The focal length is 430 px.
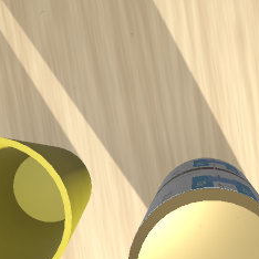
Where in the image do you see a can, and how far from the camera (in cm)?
(209, 258), 16.1 cm

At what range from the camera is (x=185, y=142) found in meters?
0.282

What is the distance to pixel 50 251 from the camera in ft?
0.773

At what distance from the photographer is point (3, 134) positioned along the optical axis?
30.0cm

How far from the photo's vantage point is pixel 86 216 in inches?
11.59

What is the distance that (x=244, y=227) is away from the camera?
0.159 m
